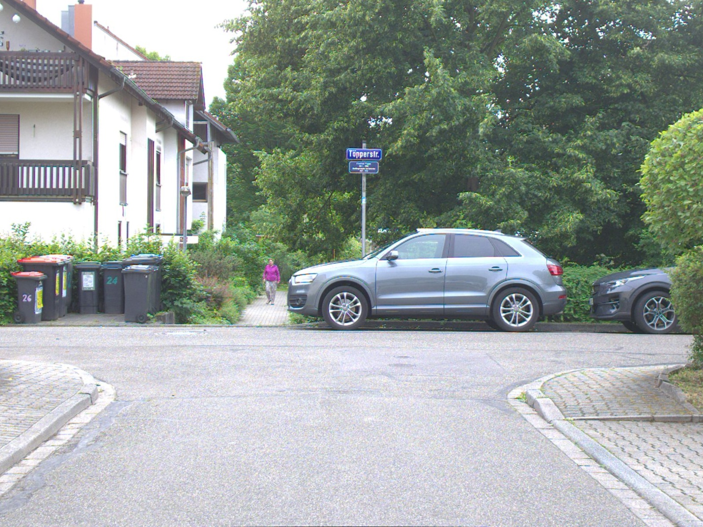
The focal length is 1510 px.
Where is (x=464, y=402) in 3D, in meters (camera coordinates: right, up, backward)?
(1.03, -1.26, -13.69)

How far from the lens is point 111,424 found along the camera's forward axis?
12038mm

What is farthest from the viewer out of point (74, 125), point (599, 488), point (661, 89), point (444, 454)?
point (74, 125)

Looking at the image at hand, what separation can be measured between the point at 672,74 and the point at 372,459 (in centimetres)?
1899

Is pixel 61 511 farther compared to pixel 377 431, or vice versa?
pixel 377 431

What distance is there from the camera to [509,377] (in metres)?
16.1

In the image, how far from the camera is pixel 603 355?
19216mm

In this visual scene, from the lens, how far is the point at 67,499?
346 inches

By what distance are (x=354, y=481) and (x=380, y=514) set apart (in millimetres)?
1037

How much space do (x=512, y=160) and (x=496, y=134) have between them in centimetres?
420

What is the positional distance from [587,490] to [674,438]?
2587mm

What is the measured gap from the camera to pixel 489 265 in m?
22.9

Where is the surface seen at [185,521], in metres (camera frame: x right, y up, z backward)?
(-0.88, -1.36, -7.95)

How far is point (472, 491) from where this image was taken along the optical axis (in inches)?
349

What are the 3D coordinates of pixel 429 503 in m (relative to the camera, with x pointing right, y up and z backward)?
(0.44, -1.34, -8.48)

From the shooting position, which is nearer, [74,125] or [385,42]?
[385,42]

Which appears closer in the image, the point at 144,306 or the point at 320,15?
the point at 144,306

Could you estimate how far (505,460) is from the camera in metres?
10.3

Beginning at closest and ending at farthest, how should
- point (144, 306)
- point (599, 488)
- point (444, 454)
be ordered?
point (599, 488) → point (444, 454) → point (144, 306)

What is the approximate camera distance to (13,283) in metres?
25.4

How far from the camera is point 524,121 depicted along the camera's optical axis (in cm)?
3000

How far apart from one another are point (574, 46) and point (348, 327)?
23.1ft

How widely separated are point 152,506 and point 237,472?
1.13 m
